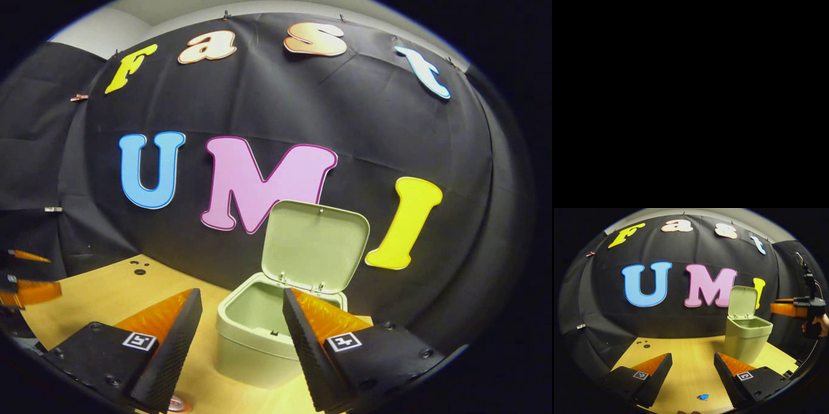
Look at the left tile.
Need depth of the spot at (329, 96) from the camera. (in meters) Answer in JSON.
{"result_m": 0.410}
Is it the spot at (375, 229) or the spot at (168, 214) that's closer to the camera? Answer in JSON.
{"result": "spot at (375, 229)"}
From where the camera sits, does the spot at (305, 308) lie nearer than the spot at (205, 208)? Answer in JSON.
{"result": true}
